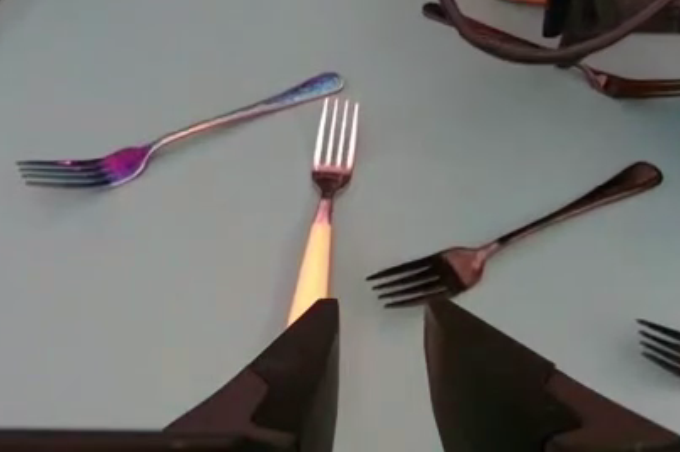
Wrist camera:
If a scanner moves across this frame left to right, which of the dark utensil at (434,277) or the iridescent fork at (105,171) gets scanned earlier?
The iridescent fork

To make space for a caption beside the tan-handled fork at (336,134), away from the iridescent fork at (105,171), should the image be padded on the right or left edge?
Right

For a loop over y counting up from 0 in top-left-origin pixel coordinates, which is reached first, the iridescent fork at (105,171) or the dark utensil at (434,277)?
The iridescent fork

